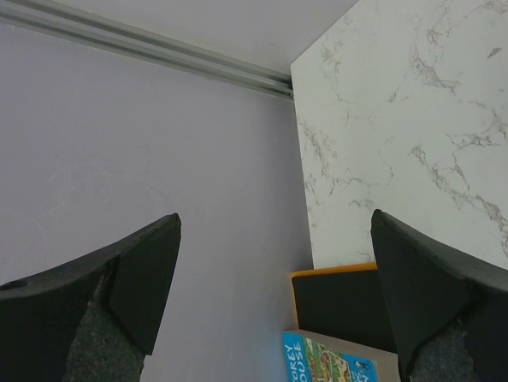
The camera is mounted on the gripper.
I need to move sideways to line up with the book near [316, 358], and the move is 2 inches right.
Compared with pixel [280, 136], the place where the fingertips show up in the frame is lower.
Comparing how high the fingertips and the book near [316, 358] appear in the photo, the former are higher.
